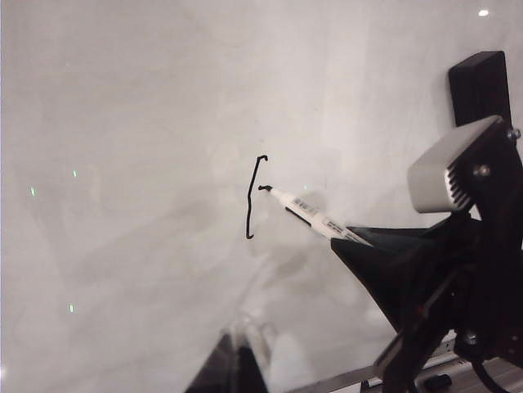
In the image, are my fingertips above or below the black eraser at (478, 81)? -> below
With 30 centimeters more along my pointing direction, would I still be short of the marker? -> no
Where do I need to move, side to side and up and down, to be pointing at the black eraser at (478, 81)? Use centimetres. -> right 20.8 centimeters / up 0.3 centimeters
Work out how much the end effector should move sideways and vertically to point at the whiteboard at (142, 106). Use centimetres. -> left 8.3 centimeters / up 0.7 centimeters
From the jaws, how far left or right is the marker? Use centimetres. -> right 2.9 centimeters
